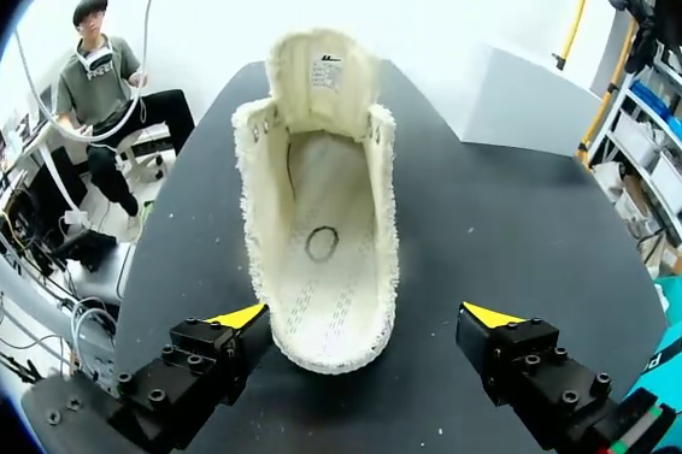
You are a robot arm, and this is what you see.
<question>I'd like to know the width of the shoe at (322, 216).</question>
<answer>7.9 centimeters</answer>
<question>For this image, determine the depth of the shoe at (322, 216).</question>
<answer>19.5 centimeters</answer>
